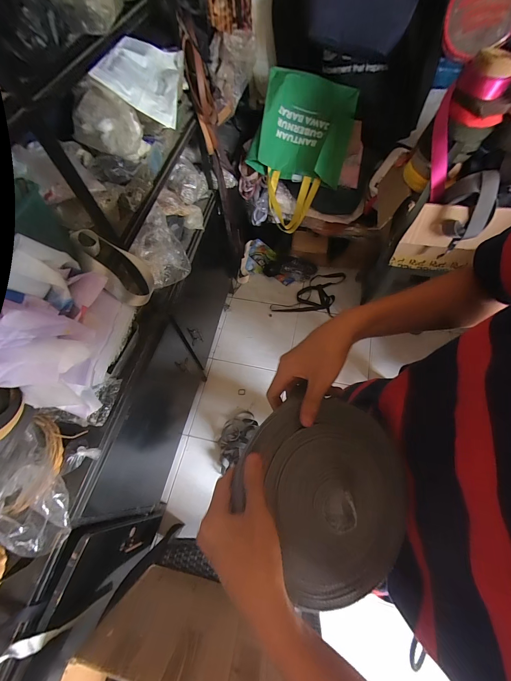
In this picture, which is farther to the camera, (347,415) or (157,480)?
(157,480)

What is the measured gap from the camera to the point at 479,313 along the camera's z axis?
13.13 inches

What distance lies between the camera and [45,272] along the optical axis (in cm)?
46.2

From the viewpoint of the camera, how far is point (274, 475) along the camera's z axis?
0.275 m

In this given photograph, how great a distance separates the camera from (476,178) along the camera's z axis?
0.783m

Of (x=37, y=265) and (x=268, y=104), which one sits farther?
(x=268, y=104)

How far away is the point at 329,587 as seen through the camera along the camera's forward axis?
27.5 centimetres

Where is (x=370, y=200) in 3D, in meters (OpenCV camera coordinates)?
(0.526, -0.637, 1.286)

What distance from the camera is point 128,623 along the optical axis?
60.8cm

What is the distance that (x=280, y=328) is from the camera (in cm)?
155.3

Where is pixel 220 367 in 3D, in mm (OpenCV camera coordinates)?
(-180, 139, 1445)

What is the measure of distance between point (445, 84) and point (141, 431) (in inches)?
73.86

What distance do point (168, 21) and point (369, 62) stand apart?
0.758 meters

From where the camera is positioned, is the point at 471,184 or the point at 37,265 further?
the point at 471,184

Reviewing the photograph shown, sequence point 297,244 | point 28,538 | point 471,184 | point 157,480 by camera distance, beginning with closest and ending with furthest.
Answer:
point 28,538 → point 471,184 → point 157,480 → point 297,244

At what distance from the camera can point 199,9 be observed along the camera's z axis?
62.2cm

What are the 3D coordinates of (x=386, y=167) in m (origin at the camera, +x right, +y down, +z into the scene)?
(0.568, -0.752, 1.225)

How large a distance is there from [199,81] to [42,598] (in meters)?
1.232

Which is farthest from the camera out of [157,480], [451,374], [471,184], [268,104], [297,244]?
[297,244]

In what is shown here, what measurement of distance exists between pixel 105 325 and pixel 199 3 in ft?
2.402

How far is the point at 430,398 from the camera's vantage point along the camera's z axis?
30.7 cm

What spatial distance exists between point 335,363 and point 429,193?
0.821m

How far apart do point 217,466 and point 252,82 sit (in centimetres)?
155.3
